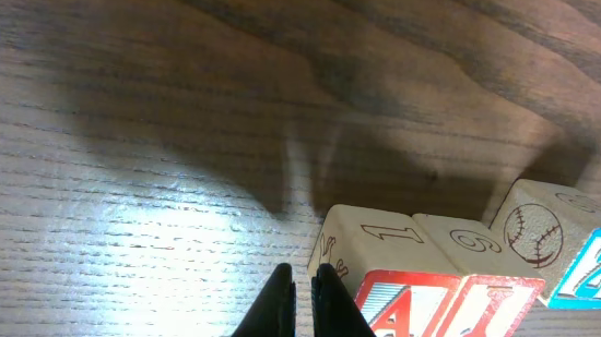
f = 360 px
How far off is the spot at pixel [578, 189] from whoever took this picture? I need it in mm. Number only.
134
What's the spatial distance between the spot at pixel [216, 25] and the spot at pixel [578, 189]? I need it in mm. Number only.
142
Is the spot at pixel [392, 43] in front of the spot at pixel [30, 7], as seen from the camera?
nope
